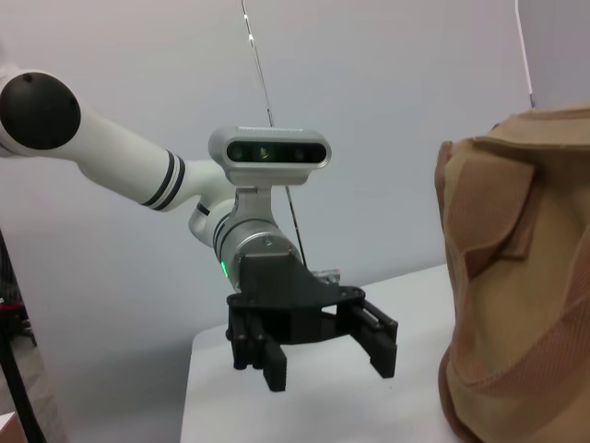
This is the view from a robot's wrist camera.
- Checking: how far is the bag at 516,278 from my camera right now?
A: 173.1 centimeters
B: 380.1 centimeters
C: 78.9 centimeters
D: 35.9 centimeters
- D
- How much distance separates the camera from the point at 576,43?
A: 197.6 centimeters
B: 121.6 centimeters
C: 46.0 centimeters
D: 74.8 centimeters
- D
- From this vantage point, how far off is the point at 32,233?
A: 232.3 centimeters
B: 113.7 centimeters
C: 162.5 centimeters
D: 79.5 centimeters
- D
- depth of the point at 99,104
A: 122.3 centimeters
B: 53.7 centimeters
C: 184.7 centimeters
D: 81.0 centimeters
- D
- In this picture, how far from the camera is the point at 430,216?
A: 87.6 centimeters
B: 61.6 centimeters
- A
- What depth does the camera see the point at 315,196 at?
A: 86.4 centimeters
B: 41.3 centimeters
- A
